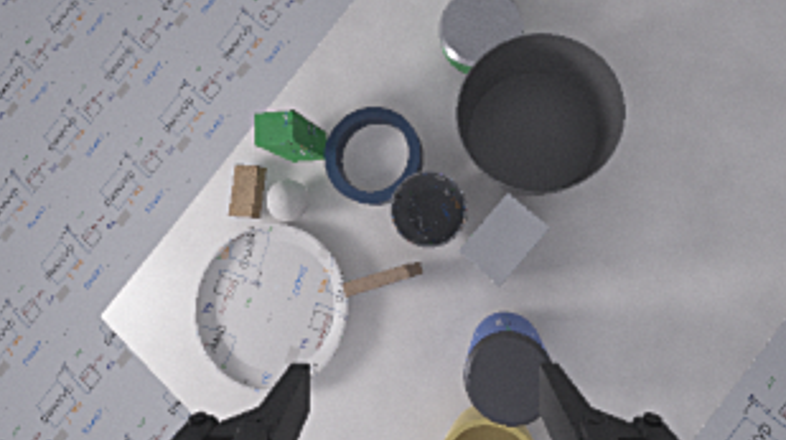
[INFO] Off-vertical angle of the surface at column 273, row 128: 89°
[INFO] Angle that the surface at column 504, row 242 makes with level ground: 0°
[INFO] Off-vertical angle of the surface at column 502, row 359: 90°
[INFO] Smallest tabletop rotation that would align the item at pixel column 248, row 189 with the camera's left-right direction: 85°
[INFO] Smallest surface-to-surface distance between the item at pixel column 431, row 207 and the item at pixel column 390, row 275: 0.017 m
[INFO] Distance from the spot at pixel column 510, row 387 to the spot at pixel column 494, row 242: 0.103 m
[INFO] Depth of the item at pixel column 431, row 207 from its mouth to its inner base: 0.056 m
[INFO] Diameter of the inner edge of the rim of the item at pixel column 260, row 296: 0.160 m
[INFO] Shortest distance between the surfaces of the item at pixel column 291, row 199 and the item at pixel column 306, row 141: 0.023 m
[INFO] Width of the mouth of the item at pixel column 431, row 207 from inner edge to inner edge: 0.066 m
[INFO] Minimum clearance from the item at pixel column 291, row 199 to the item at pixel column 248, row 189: 0.018 m
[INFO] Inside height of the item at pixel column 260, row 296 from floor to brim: 0.014 m
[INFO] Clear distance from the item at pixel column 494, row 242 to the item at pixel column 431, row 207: 0.013 m
